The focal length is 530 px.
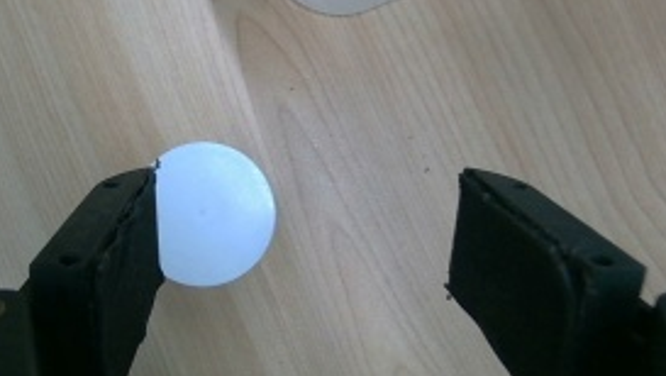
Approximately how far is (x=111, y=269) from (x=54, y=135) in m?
0.137

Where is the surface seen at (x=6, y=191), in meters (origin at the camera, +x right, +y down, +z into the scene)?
(-0.119, 0.002, 0.180)

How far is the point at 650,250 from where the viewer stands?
0.233m

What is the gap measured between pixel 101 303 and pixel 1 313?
0.040 feet

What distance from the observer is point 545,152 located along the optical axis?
224 mm

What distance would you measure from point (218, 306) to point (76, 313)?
0.433 feet

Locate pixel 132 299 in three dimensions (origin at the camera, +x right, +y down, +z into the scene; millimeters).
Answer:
(-32, 18, 82)

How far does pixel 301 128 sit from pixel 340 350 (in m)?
0.085

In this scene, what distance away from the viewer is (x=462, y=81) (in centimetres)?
21.8

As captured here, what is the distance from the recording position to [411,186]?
0.212 metres

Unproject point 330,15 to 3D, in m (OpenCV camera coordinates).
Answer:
(-0.001, -0.067, 0.207)

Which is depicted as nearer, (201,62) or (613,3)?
(201,62)

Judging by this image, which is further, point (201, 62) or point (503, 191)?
point (201, 62)

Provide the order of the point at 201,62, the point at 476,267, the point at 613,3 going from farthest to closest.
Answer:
the point at 613,3 → the point at 201,62 → the point at 476,267

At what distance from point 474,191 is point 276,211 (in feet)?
0.372

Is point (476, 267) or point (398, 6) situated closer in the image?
point (476, 267)

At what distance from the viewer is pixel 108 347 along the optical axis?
71mm

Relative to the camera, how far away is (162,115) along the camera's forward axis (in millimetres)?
193

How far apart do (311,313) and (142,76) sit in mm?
110

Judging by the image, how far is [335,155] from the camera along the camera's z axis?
206 millimetres

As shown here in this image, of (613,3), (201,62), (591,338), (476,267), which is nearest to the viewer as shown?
(591,338)

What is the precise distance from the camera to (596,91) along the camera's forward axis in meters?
0.230

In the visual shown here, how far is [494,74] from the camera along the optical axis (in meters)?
0.221
